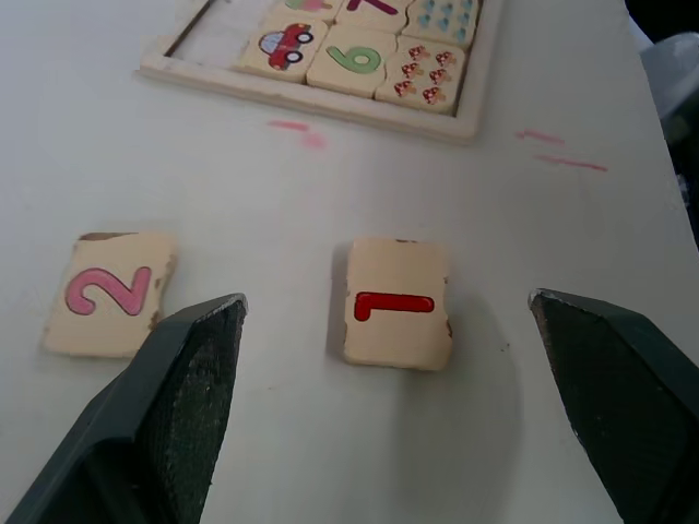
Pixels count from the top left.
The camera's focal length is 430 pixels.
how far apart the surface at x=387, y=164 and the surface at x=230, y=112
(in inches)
around 2.3 inches
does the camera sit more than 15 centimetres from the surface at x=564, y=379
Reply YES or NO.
NO
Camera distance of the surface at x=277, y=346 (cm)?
around 11.1 centimetres
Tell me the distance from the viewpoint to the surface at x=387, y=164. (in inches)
around 5.7 inches
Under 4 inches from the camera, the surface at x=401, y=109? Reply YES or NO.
NO
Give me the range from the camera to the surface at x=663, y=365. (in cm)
around 6.4 centimetres
